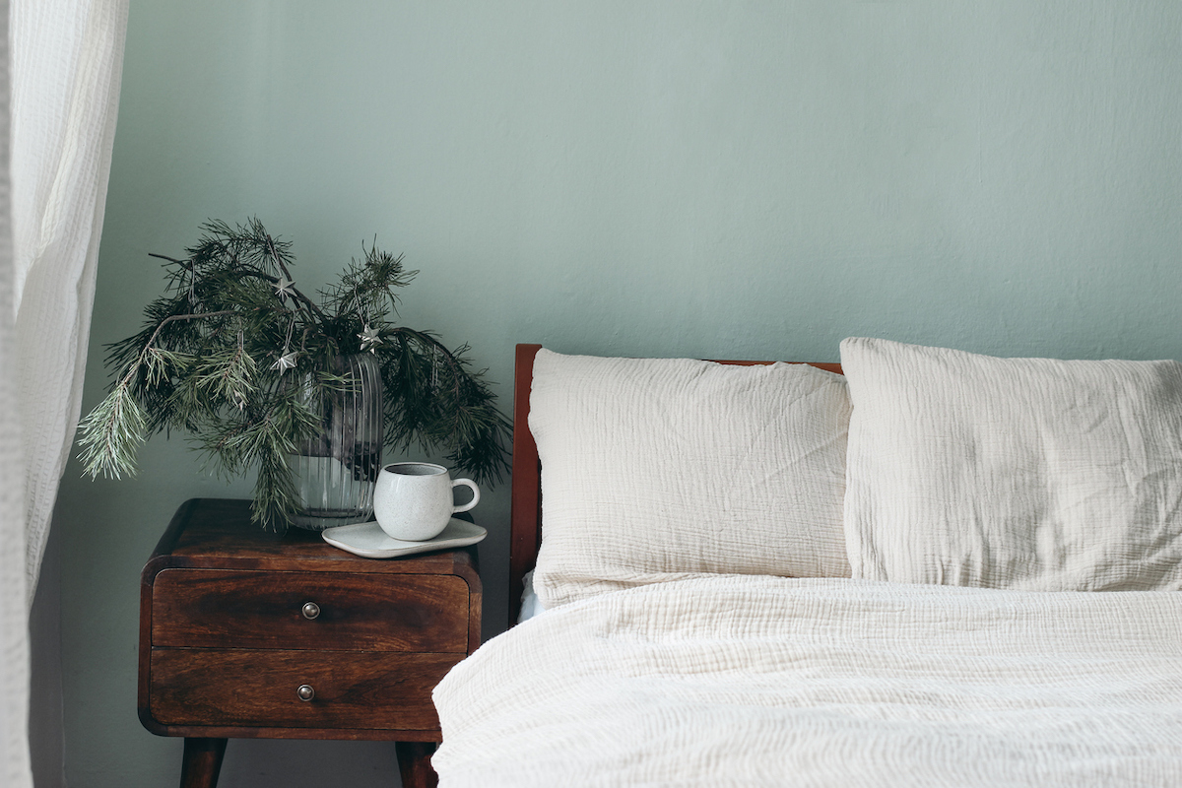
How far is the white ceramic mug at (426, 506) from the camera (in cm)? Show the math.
Opposite edges: (373, 500), (479, 500)
True size ≈ 17.5 cm
Apparent size = 479 - 373 = 106 px
Focal length ≈ 830 px
Depth = focal length × true size / apparent size = 830 × 17.5 / 106 = 137.0 cm
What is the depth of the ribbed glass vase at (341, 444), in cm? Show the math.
Opposite edges: (345, 355), (330, 527)
True size ≈ 30.2 cm
Apparent size = √((345 - 330)² + (527 - 355)²) = 173 px
Depth = focal length × true size / apparent size = 830 × 30.2 / 173 = 144.9 cm
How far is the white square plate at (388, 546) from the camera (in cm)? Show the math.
Opposite edges: (323, 538), (487, 532)
True size ≈ 27.4 cm
Apparent size = √((487 - 323)² + (538 - 532)²) = 164 px
Depth = focal length × true size / apparent size = 830 × 27.4 / 164 = 138.7 cm
